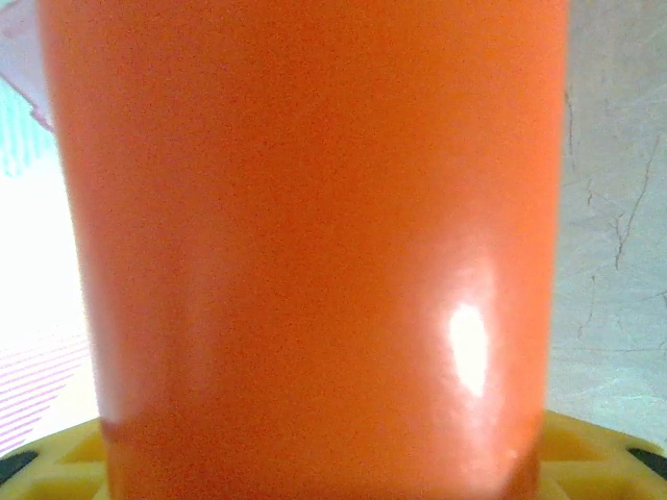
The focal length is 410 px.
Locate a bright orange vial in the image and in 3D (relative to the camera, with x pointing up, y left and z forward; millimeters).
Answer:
(313, 240), at (1, 2, 44)

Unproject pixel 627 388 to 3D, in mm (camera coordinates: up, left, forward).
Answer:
(-60, -131, 176)

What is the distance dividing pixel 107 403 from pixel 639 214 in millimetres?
118

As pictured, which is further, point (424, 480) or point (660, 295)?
point (660, 295)

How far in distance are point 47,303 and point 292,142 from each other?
1.577ft

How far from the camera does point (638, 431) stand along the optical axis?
0.692 feet

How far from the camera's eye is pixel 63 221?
16.47 inches

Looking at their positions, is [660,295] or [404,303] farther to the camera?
[660,295]

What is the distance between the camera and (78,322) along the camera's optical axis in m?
0.451

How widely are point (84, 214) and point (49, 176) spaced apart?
0.335 m

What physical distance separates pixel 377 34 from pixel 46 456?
0.073 metres

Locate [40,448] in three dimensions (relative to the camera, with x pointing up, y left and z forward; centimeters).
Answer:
(-3.1, 4.5, 6.3)

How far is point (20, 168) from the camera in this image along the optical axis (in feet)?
1.100

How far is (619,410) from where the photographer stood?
0.200m

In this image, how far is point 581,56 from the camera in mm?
75

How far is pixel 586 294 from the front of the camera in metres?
0.135

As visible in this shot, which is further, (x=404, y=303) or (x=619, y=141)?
(x=619, y=141)

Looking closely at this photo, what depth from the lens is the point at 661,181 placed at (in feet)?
0.292
